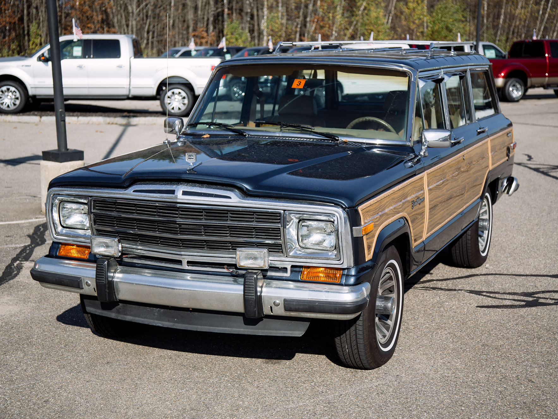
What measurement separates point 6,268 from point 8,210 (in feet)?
7.76

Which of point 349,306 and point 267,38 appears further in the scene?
point 267,38

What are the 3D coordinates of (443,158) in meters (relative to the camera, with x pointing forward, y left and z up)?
(4.83, -1.26, 0.39)

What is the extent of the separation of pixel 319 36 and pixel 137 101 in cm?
834

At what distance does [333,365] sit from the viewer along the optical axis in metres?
4.06

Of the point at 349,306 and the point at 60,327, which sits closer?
the point at 349,306

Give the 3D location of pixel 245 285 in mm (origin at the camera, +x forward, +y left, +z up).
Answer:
(3386, 177, -406)

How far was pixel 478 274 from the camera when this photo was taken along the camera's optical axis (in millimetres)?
6026

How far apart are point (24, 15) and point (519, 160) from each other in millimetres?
24998

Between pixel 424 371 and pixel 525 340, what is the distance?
3.19 feet

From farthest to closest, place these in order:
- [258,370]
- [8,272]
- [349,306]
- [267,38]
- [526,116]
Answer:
[267,38]
[526,116]
[8,272]
[258,370]
[349,306]

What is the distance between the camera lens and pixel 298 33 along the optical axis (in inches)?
1401

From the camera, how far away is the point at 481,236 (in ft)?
21.1

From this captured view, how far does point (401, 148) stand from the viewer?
4.43 metres

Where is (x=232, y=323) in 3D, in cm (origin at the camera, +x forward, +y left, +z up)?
(360, 26, -65)

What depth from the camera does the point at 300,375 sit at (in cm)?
392

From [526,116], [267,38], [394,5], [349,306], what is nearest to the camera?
[349,306]

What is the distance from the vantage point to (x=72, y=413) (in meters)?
3.42

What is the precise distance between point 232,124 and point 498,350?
2.56 meters

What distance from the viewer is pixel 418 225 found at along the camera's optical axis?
4.35 metres

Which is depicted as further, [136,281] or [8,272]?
[8,272]

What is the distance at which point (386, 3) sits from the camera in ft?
153

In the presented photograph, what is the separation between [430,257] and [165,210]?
2.18 metres
